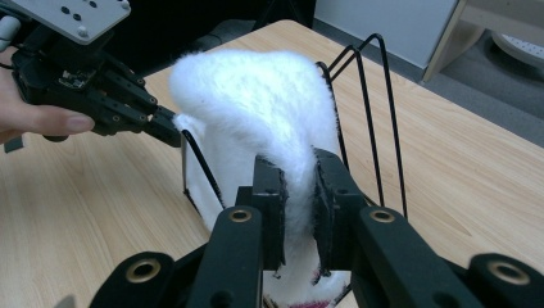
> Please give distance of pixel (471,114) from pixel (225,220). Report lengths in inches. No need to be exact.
About 18 inches.
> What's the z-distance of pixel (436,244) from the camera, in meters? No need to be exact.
About 0.28 meters.
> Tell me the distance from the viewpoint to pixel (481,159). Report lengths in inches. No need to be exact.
About 14 inches.
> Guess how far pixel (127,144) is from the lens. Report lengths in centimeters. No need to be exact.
About 37 centimeters.
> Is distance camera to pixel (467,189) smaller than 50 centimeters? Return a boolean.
True
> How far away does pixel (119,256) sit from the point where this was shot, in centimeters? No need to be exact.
About 28 centimeters.
